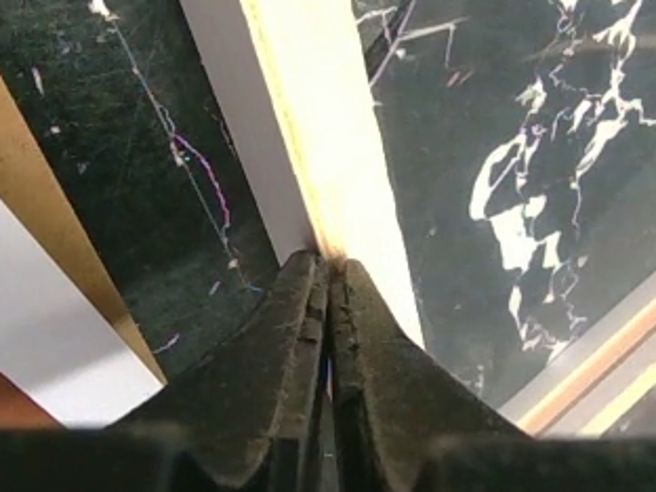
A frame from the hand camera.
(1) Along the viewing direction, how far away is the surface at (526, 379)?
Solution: 28 cm, roughly.
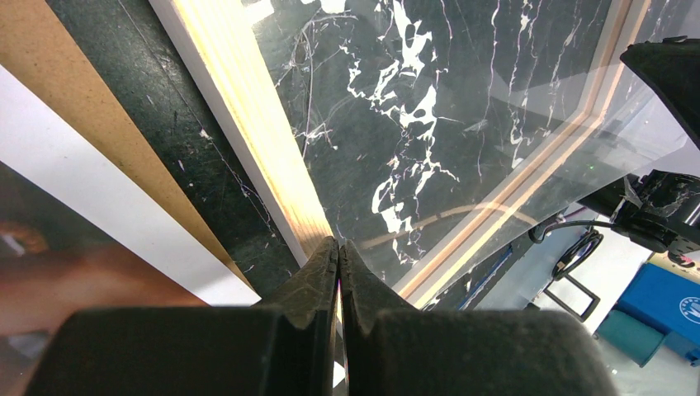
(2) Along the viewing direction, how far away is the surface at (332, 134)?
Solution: 15 cm, roughly.
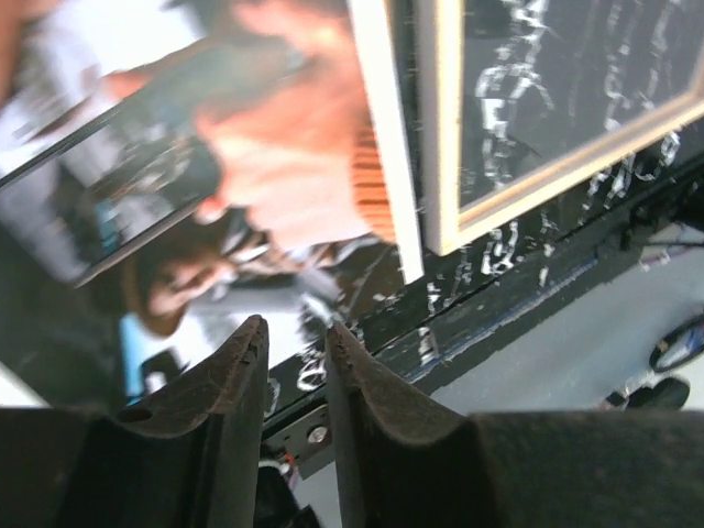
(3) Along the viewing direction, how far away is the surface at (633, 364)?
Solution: 90 cm, roughly.
